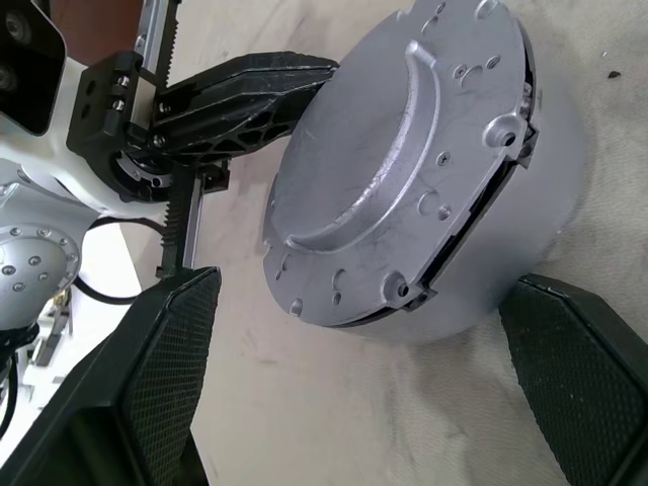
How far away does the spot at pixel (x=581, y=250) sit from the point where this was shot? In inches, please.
4 in

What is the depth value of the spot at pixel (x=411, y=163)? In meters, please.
0.08 m

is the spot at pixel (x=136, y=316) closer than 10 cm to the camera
yep

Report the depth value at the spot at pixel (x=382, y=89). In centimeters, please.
10 cm

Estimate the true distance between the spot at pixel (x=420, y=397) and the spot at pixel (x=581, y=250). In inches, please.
2 in

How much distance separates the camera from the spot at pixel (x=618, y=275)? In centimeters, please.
9 cm

